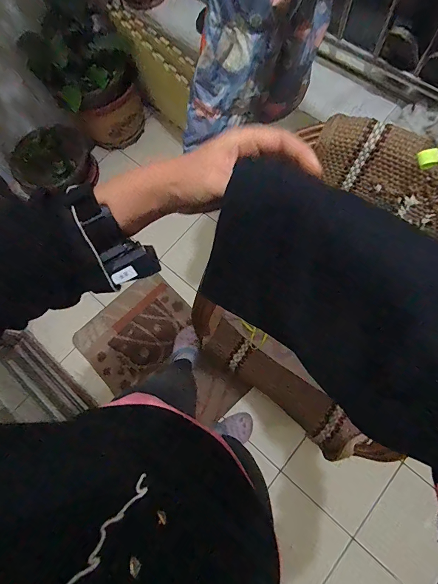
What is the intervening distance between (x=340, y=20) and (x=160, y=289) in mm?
1053

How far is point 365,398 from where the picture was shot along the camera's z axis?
0.328 meters

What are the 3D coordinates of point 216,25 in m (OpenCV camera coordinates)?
(-0.002, -0.279, 0.345)

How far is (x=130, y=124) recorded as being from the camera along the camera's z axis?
4.749 ft

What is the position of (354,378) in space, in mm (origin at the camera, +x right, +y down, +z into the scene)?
(135, 86, 337)

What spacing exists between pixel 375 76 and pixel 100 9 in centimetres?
90.8

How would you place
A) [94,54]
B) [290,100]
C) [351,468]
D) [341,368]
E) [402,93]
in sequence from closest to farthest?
[341,368]
[290,100]
[402,93]
[94,54]
[351,468]

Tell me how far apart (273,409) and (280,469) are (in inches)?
8.03

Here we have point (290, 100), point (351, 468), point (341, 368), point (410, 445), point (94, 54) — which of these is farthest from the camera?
point (351, 468)

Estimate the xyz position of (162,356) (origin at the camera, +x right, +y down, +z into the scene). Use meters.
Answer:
(-0.223, 0.258, 1.344)

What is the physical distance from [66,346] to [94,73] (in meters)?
1.032

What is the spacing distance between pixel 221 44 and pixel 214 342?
1.072 m

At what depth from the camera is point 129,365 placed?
1.349m

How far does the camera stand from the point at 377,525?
45.34 inches

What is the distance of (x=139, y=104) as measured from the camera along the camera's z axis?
138.9cm

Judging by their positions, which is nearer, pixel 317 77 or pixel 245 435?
pixel 317 77

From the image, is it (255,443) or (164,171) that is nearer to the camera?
(164,171)

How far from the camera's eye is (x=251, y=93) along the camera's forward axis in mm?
423

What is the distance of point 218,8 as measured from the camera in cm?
32.9

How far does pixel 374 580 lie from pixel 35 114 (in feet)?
6.568

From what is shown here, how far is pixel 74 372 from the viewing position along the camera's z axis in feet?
4.375

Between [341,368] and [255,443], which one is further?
[255,443]

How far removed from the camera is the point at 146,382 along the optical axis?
1.294 m
